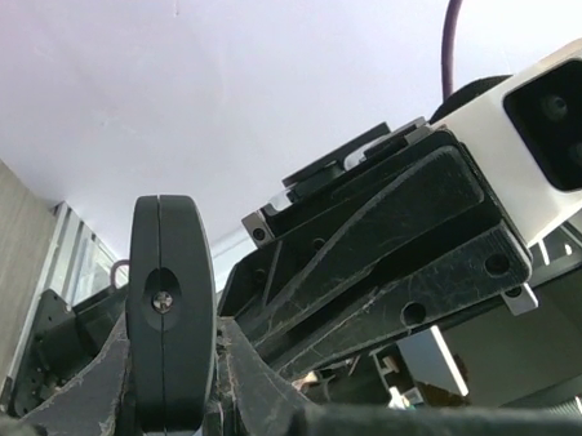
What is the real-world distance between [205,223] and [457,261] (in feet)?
2.363

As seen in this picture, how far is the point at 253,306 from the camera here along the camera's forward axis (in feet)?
0.726

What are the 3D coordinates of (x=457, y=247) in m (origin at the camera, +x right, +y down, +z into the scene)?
(0.057, 0.011, 0.208)

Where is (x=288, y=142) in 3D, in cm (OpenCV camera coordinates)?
(-0.7, -11.2, 85.6)

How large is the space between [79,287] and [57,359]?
199 millimetres

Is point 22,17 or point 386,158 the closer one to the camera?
point 386,158

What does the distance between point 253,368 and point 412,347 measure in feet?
3.596

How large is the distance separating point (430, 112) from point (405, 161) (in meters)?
0.693

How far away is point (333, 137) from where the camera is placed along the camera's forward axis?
0.867m

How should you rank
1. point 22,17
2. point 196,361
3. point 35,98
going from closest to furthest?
point 196,361, point 22,17, point 35,98

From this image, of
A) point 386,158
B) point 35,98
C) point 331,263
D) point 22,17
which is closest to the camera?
point 331,263

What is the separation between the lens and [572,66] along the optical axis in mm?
188

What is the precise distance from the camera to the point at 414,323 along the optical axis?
205mm

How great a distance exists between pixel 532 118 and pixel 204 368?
0.559ft

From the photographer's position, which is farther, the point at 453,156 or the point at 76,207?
the point at 76,207

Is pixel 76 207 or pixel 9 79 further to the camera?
pixel 76 207

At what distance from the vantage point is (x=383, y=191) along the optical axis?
0.678ft

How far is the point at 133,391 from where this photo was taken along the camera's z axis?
8.5cm

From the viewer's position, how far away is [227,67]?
30.68 inches

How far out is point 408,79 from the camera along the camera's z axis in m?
0.847

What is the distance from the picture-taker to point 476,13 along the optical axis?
819 mm

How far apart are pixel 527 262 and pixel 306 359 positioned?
82 mm

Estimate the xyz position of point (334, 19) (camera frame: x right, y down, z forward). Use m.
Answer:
(0.054, -0.263, 0.779)
